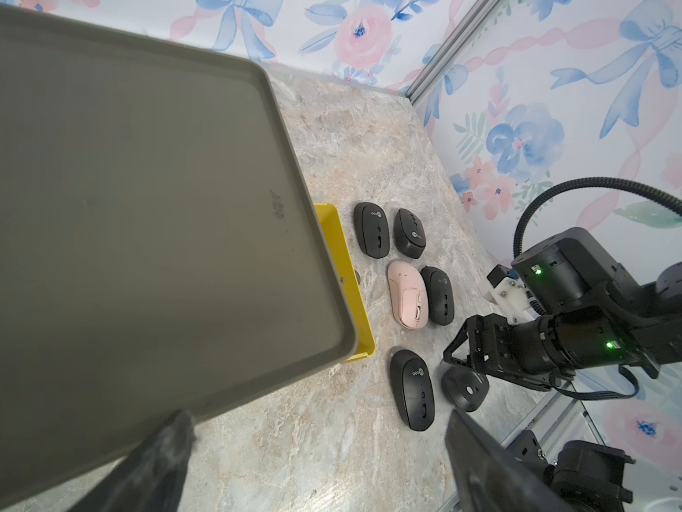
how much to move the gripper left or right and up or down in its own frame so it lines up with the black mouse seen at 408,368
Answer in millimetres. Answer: right by 120, then down by 230
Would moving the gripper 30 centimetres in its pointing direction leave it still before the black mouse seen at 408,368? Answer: No.
